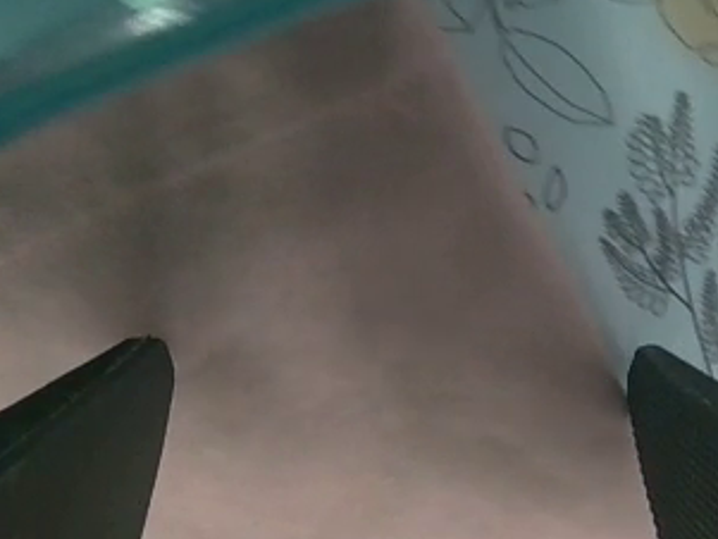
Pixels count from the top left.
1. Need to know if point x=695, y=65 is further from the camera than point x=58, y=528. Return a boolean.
true
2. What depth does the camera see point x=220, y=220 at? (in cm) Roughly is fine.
approximately 15 cm
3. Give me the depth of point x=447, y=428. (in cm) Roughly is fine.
approximately 16 cm
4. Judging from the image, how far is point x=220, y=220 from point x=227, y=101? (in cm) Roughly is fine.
approximately 2 cm
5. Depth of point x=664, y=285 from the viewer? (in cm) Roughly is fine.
approximately 15 cm
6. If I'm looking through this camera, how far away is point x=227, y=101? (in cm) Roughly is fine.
approximately 14 cm
